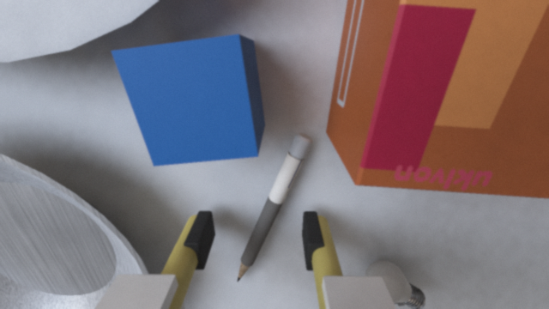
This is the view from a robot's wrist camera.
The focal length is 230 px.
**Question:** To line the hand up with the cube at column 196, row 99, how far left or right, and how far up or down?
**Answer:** left: 0.014 m; up: 0.070 m

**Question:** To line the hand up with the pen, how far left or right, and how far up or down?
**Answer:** right: 0.009 m; up: 0.016 m

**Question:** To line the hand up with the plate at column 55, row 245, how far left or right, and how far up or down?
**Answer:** left: 0.120 m; down: 0.022 m

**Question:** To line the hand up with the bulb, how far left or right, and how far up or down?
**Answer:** right: 0.072 m; down: 0.028 m

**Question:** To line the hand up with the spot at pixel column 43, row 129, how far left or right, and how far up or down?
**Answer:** left: 0.101 m; up: 0.047 m

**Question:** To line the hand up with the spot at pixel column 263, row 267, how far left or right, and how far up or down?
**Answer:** right: 0.002 m; down: 0.041 m

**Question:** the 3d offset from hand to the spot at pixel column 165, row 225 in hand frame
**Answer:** left: 0.054 m; down: 0.009 m; forward: 0.008 m

